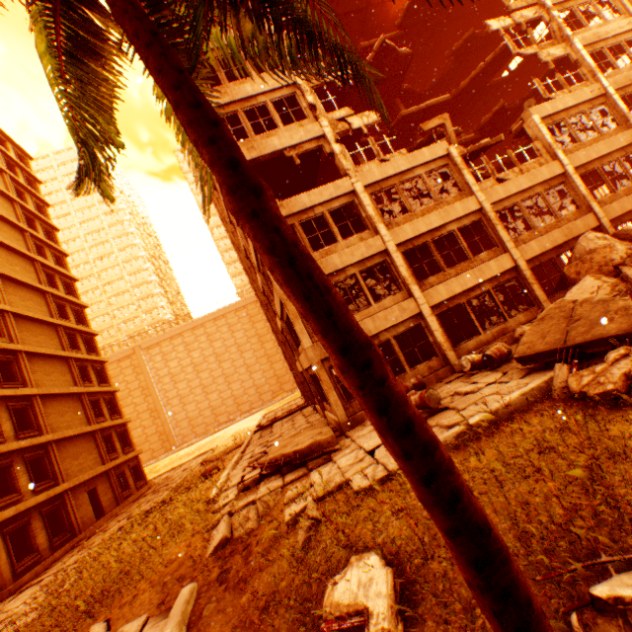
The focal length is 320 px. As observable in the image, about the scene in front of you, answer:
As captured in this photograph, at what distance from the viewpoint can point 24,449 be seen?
704 inches

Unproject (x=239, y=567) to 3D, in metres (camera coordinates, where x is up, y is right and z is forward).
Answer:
(-5.83, -1.77, 7.33)

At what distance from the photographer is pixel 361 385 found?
153cm

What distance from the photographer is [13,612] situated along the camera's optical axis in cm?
1099

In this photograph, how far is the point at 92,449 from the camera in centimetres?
2339

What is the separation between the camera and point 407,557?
4.43 m

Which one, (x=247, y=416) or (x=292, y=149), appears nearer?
(x=292, y=149)

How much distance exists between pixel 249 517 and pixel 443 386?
753cm

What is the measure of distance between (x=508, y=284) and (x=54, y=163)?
9048 centimetres

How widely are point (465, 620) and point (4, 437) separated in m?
23.0

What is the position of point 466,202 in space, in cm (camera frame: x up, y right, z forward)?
(510, 679, 1424)

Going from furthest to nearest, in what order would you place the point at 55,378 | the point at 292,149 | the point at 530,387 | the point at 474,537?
the point at 55,378
the point at 292,149
the point at 530,387
the point at 474,537

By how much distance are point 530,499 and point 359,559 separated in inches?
99.1

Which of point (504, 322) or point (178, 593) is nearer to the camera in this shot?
point (178, 593)

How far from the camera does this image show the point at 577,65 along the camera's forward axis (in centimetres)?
1692

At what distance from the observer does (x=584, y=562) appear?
319 centimetres

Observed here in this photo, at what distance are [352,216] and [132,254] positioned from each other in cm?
6491

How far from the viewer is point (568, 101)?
16.1 metres

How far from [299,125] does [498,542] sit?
16.2 meters

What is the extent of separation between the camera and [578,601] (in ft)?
9.16

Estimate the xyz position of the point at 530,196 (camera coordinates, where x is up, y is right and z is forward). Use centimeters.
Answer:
(564, 1009, 1484)

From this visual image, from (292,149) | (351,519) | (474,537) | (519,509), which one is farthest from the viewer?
(292,149)

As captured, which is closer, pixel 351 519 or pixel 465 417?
pixel 351 519
